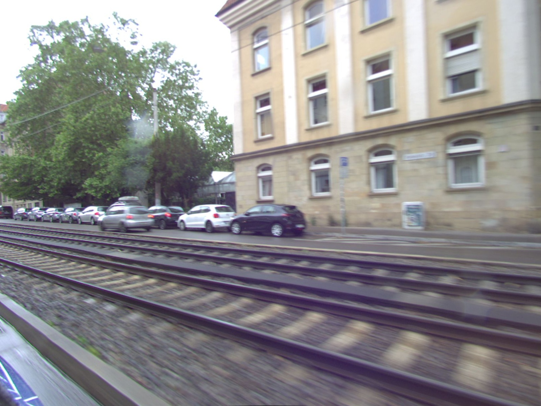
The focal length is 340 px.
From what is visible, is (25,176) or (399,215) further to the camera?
(25,176)

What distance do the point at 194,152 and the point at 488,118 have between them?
1984 cm

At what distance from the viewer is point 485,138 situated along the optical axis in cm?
1333

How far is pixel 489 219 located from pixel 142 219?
15713mm

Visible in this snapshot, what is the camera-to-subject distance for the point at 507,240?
11950mm

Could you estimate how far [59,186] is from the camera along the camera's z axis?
40834 millimetres

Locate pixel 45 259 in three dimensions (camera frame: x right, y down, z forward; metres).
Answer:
(-7.38, 1.80, 11.10)

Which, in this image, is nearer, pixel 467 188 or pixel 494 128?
pixel 494 128

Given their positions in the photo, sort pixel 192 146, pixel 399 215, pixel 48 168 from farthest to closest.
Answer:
pixel 48 168
pixel 192 146
pixel 399 215

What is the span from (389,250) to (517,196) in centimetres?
613

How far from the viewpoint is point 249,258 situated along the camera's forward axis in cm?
974

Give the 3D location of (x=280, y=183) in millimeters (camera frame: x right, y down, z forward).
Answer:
(595, -1142, 20243)

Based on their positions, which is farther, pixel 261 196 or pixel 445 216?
pixel 261 196

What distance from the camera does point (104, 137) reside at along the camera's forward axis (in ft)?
108

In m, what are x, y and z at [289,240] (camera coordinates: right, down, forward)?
(0.85, 1.62, 15.09)

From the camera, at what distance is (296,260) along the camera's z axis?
29.1 feet

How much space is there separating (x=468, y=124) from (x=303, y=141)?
832cm

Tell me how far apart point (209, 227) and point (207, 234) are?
37 cm

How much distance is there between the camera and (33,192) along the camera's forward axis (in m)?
40.8

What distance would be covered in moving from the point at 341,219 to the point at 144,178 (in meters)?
17.3

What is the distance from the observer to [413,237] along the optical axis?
14164 millimetres

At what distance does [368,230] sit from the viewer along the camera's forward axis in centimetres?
1643

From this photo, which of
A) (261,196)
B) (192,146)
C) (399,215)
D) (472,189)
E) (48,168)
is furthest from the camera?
(48,168)
